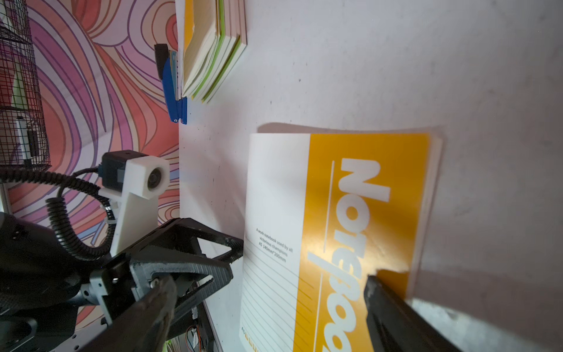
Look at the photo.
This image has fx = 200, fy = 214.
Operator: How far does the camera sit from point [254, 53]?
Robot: 0.188 m
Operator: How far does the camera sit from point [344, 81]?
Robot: 0.108 m
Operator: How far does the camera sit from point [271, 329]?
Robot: 0.179 m
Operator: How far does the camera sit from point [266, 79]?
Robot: 0.173 m
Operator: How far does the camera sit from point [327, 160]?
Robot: 0.119 m
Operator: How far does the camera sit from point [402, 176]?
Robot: 0.086 m
